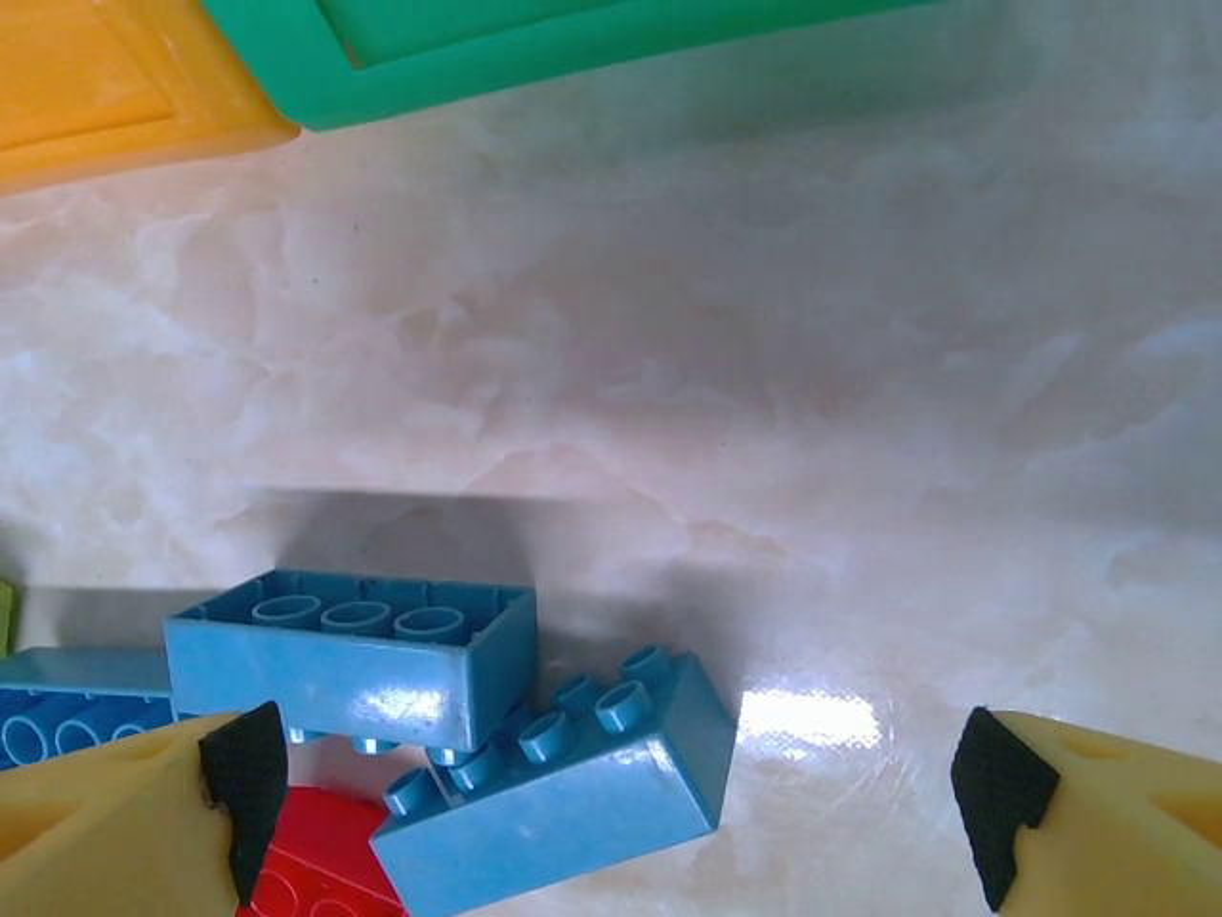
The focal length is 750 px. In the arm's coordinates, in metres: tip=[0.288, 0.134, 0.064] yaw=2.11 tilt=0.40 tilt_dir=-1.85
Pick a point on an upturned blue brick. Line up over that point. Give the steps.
Upturned blue brick: pixel (354, 661)
Where the gripper would land: (693, 604)
Offset right in the picture: about -0.054 m
Offset up in the picture: about -0.004 m
Picture right, in the arm's axes = (cos(yaw), sin(yaw)) = (cos(2.11), sin(2.11)) = (-0.513, 0.858)
Picture up, in the arm's axes = (-sin(yaw), cos(yaw)) = (-0.858, -0.513)
Move = offset right * picture right + offset up * picture up = -0.054 * (-0.513, 0.858) + (-0.004) * (-0.858, -0.513) = (0.031, -0.044) m
Target = tip + move = (0.288, 0.134) + (0.031, -0.044) = (0.319, 0.090) m
Distance to move = sqrt(0.031^2 + (-0.044)^2) = 0.054 m
Lined up before the move (within 0.02 m)? 0.054 >= 0.02, so no
